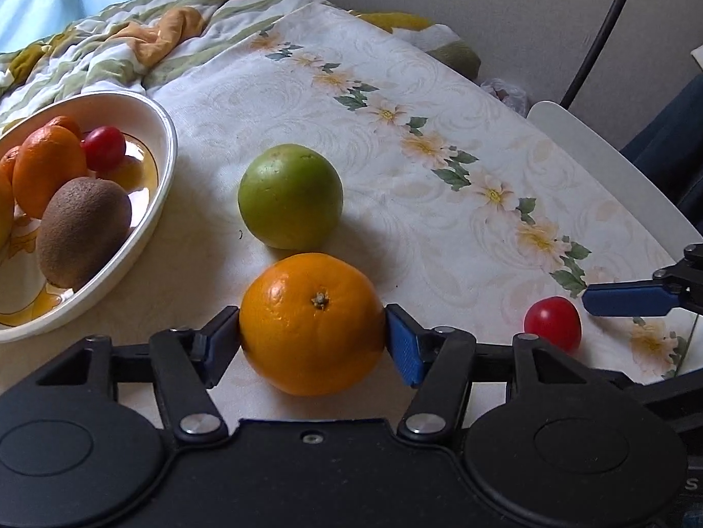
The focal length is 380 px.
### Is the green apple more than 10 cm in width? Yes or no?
no

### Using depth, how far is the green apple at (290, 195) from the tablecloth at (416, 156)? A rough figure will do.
~11 cm

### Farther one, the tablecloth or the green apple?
the tablecloth

